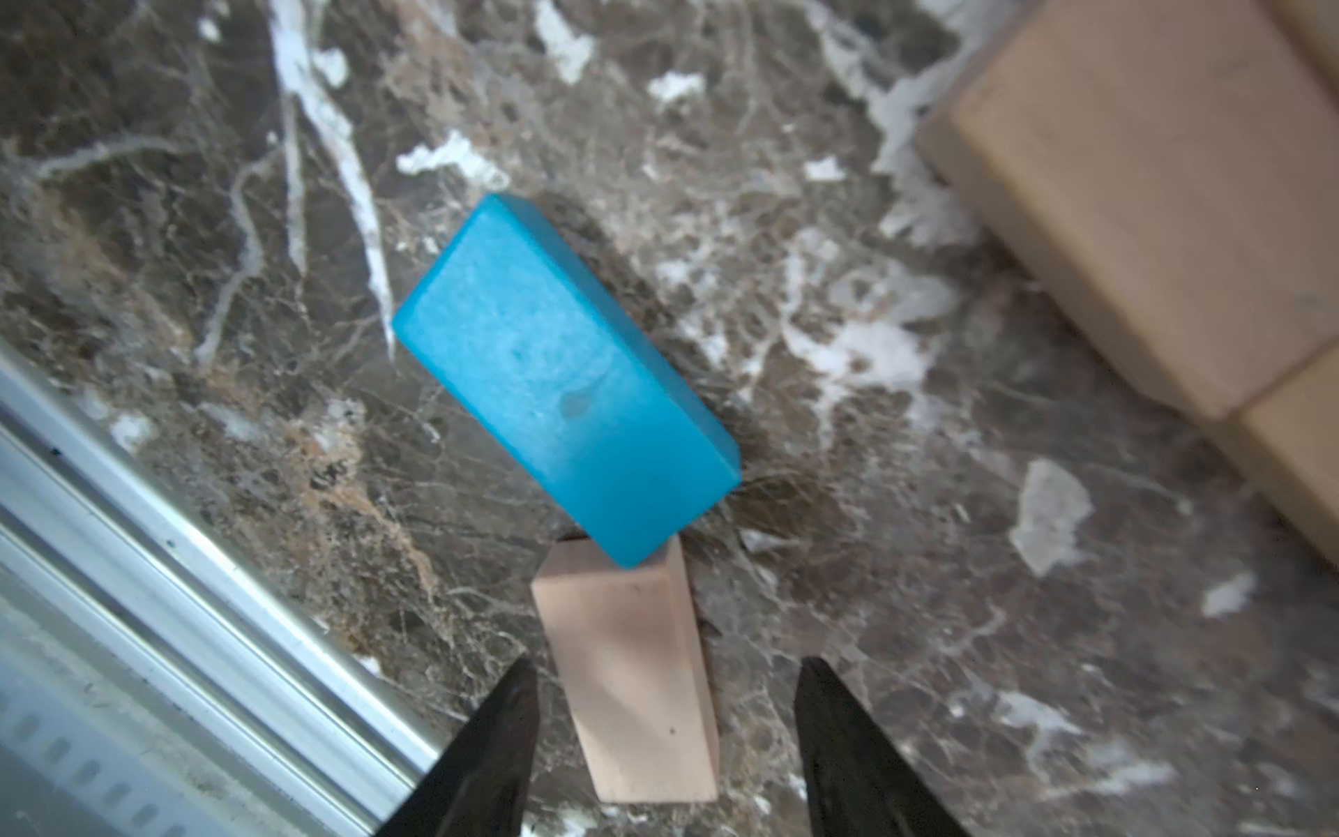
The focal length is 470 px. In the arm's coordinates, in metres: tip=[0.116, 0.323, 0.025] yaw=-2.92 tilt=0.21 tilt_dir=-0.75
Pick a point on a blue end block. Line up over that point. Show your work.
Blue end block: pixel (509, 321)
Spot straight below the gripper: (669, 675)
Offset right in the picture ≈ -0.026 m
Offset up in the picture ≈ 0.068 m
Picture right, in the arm's axes = (cos(yaw), sin(yaw)) = (cos(-2.92), sin(-2.92)) = (-0.976, -0.220)
Picture up, in the arm's axes = (-sin(yaw), cos(yaw)) = (0.220, -0.976)
Move = offset right × picture right + offset up × picture up = -0.026 × (-0.976, -0.220) + 0.068 × (0.220, -0.976) = (0.040, -0.061) m
Goal = tip + move = (0.116, 0.323) + (0.040, -0.061) = (0.156, 0.262) m
Distance to move = √(0.040² + (-0.061)²) = 0.073 m
Lined up before moving (within 0.02 m)? 0.073 ≥ 0.02, so no
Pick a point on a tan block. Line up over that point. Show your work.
Tan block: pixel (621, 623)
Spot straight below the gripper: (669, 675)
Offset right in the picture ≈ -0.010 m
Offset up in the picture ≈ 0.012 m
Picture right, in the arm's axes = (cos(yaw), sin(yaw)) = (cos(-2.92), sin(-2.92)) = (-0.976, -0.220)
Picture up, in the arm's axes = (-sin(yaw), cos(yaw)) = (0.220, -0.976)
Move = offset right × picture right + offset up × picture up = -0.010 × (-0.976, -0.220) + 0.012 × (0.220, -0.976) = (0.012, -0.010) m
Goal = tip + move = (0.116, 0.323) + (0.012, -0.010) = (0.128, 0.313) m
Distance to move = √(0.012² + (-0.010)²) = 0.016 m
Lined up before moving (within 0.02 m)? 0.016 < 0.02, so yes
